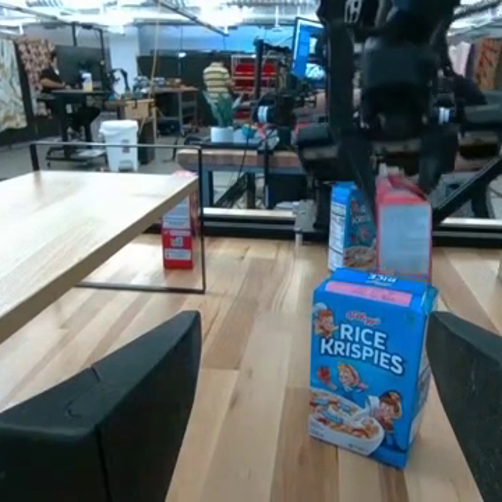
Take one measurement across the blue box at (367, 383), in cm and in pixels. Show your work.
True size ≈ 12.9 cm
Endpoints: (362, 453), (377, 274)
Size in pixels = √((377 − 362)² + (453 − 274)²) = 180 px
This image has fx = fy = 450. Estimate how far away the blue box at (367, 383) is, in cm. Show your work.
Depth = focal length × true size ÷ size in pixels = 450 × 12.9 ÷ 180 = 32.2 cm
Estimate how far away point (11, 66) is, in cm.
483.8
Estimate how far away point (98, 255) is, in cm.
29.2
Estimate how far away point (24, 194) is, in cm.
42.5
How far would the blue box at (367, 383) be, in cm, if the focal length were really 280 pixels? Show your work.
Depth = focal length × true size ÷ size in pixels = 280 × 12.9 ÷ 180 = 20.1 cm
